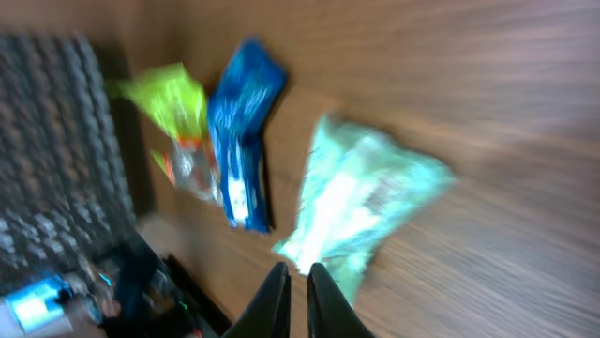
Looking at the surface at column 531, row 232 and the surface at column 206, row 44, the one further back is the surface at column 206, row 44.
Between the surface at column 44, row 272 and the surface at column 572, row 222, the one that comes first in depth is the surface at column 572, row 222.
The surface at column 439, row 235 is at a depth of 183 millimeters.
